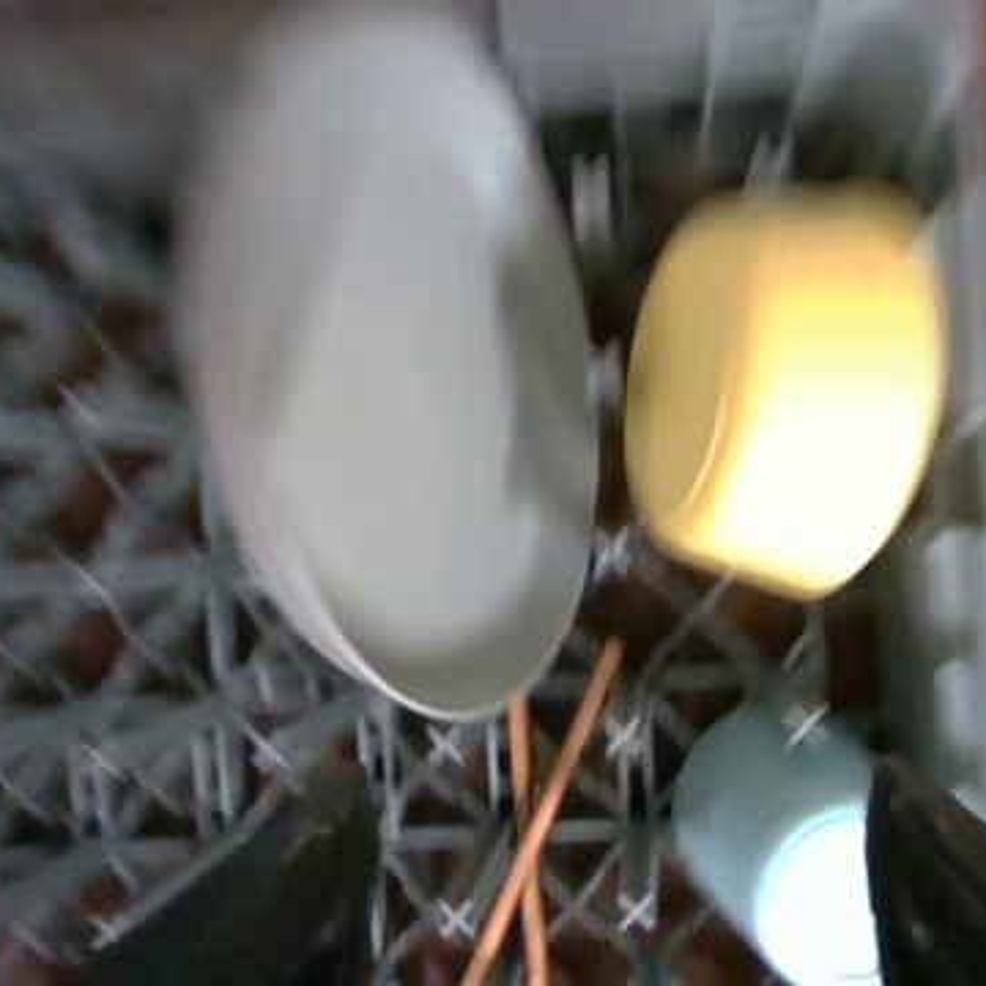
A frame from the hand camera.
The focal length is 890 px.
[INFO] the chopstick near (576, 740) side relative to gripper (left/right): left
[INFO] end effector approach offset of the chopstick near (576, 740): 0.185 meters
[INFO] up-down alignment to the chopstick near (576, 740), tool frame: down 0.155 meters
